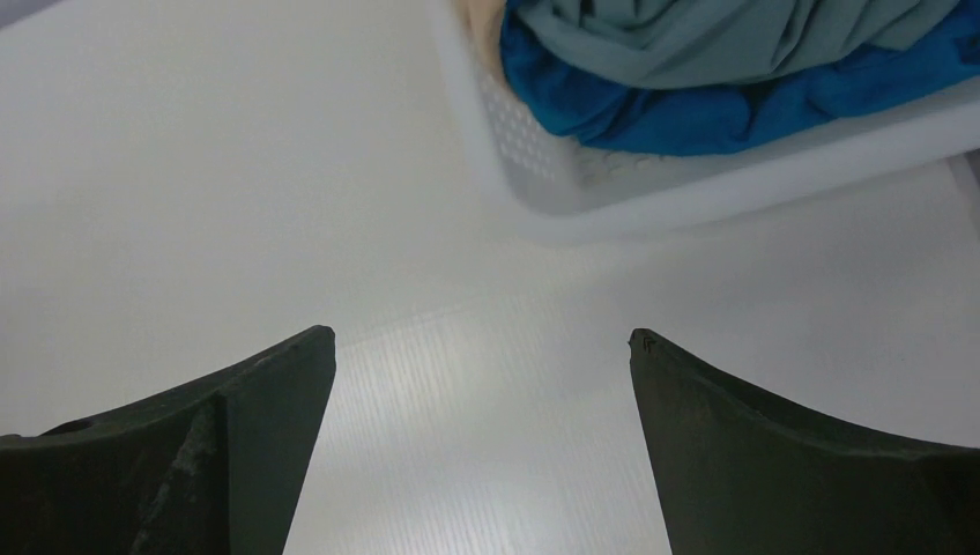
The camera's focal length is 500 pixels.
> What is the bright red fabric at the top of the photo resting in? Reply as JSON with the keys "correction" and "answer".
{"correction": "There is no bright red fabric; the fabric at the top is blue and grey-green, with a bit of beige.", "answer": "It is resting in a white plastic basket."}
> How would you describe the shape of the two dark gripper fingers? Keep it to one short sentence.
They are wedge-like, narrowing to blunt tips.
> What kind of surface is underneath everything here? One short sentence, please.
It is a smooth, pale surface with a soft shine near the bottom.
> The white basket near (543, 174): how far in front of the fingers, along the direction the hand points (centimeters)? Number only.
11.4
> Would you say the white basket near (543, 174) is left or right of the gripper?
right
